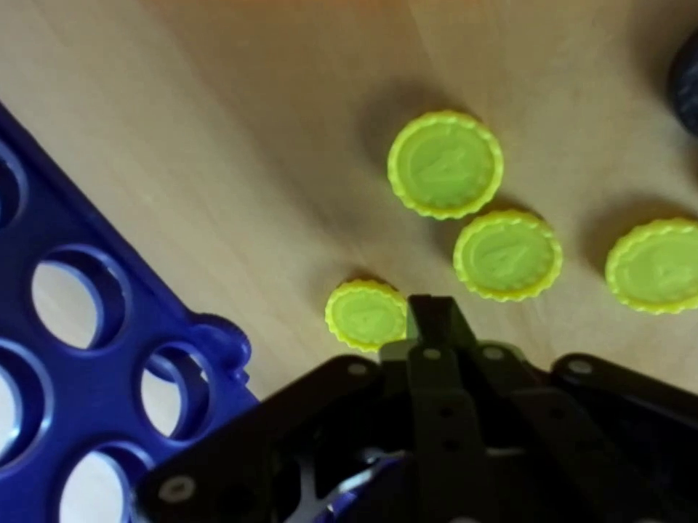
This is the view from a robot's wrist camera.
(1) Checking: how far is the surface at (470, 259) from the surface at (135, 428), in millimetres?
Solution: They're about 105 mm apart.
(2) Checking: how far is the surface at (574, 427) from the surface at (486, 131), in millimetres?
Solution: They're about 80 mm apart.
(3) Checking: how far is the surface at (275, 82) from the surface at (223, 216), in millimetres?
Solution: They're about 54 mm apart.
(4) Where along the depth axis is the surface at (595, 283), counting from the camera, in millimetres?
Solution: Depth: 168 mm.
(5) Depth reading at the surface at (223, 216), in millimetres?
Solution: It's about 184 mm away.
(6) Would you say the surface at (574, 427) lies more than 40 mm from where the camera is?
Solution: yes
